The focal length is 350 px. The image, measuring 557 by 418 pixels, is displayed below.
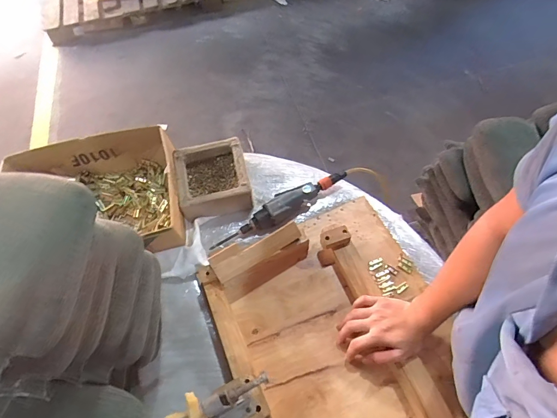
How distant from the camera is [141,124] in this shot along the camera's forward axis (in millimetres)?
2423

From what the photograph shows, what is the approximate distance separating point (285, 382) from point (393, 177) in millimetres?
1456

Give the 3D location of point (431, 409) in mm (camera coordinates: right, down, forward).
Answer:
(255, 333, 587)

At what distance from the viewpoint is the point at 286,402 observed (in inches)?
25.09

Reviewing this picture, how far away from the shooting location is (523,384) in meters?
0.240

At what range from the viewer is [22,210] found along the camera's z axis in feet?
1.226

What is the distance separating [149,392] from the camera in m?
0.669

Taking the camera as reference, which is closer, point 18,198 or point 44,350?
point 44,350

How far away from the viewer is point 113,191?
870mm

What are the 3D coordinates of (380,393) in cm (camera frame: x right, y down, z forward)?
(18.5, 33.3, 63.8)

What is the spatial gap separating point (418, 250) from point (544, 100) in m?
2.011

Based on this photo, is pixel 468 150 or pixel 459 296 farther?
pixel 468 150

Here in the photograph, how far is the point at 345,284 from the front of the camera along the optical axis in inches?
28.79

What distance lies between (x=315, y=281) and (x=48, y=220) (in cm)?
51.6

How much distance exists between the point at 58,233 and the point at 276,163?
627 millimetres

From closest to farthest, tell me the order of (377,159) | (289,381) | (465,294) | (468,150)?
(465,294)
(289,381)
(468,150)
(377,159)

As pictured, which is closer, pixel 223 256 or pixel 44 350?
pixel 44 350

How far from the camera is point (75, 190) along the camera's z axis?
15.45 inches

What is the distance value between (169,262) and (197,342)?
183mm

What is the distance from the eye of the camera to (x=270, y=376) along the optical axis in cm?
66.0

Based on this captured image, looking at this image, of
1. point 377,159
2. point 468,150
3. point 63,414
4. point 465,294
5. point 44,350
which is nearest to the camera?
point 44,350

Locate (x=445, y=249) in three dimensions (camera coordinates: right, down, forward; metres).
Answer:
(0.628, 0.152, 1.322)

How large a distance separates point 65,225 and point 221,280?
0.374 m
